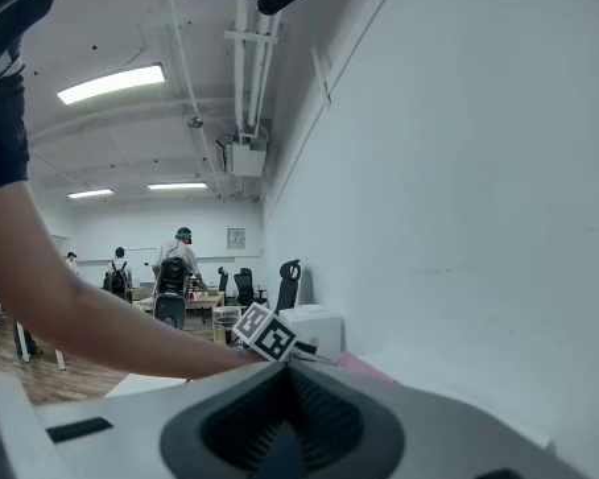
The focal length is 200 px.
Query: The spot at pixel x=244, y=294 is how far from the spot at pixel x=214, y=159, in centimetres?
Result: approx 271.5 centimetres
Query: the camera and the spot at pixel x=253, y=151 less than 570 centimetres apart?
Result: Yep.
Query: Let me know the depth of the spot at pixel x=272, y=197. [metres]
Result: Looks like 3.225 metres.
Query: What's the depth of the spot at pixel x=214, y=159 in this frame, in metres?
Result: That's 3.402 metres.
